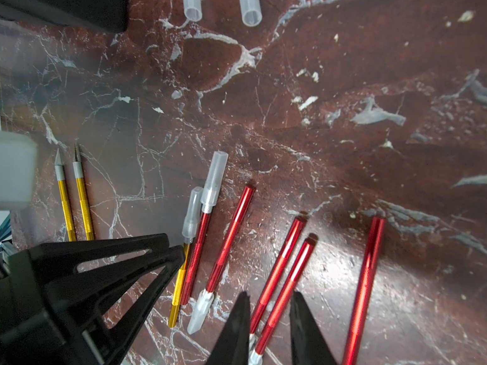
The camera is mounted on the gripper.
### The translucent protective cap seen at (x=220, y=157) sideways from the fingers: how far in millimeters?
38 mm left.

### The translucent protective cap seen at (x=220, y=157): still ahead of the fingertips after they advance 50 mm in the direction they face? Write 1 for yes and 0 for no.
1

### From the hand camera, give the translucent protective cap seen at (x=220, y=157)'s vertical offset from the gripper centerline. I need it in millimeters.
31 mm up.

